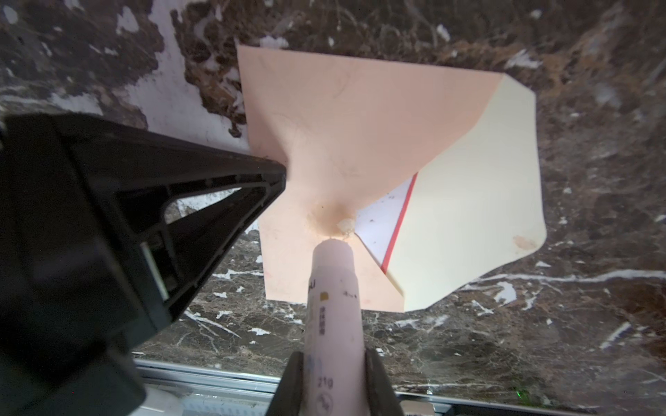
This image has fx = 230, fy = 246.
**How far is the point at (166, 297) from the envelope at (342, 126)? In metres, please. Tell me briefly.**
Close to 0.099 m.

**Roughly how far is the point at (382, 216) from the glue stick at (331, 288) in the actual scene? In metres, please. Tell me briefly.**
roughly 0.061 m

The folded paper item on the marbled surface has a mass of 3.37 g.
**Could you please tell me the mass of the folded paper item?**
3.37 g

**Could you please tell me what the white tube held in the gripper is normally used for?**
Sticking paper together

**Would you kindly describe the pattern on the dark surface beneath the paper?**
Marbled, with pale veins and patches

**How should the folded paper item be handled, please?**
Gently, to avoid creasing or tearing it

